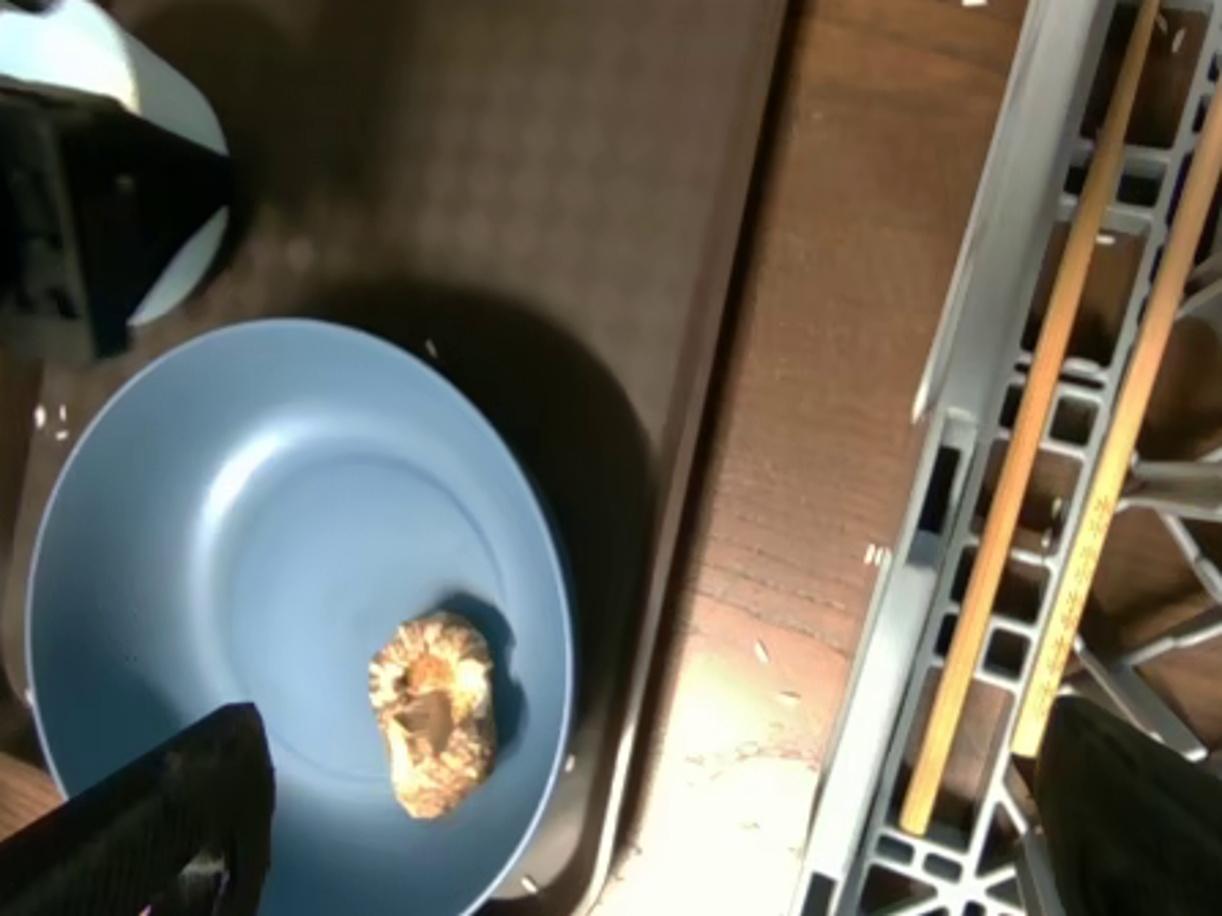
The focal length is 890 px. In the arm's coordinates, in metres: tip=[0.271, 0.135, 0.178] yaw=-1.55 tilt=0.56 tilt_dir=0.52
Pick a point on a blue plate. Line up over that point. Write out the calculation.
Blue plate: pixel (296, 499)
Where the gripper would land: (837, 597)
Gap right in the picture ≈ -0.192 m
Gap up in the picture ≈ 0.029 m
Picture right, in the arm's axes = (cos(yaw), sin(yaw)) = (cos(-1.55), sin(-1.55)) = (0.021, -1.000)
Picture up, in the arm's axes = (-sin(yaw), cos(yaw)) = (1.000, 0.021)
Move = gap right * picture right + gap up * picture up = -0.192 * (0.021, -1.000) + 0.029 * (1.000, 0.021) = (0.025, 0.193) m
New position = tip + move = (0.271, 0.135) + (0.025, 0.193) = (0.296, 0.328) m
Distance to move = sqrt(0.025^2 + 0.193^2) = 0.195 m
Lined up to begin with (within 0.02 m)? 0.195 >= 0.02, so no
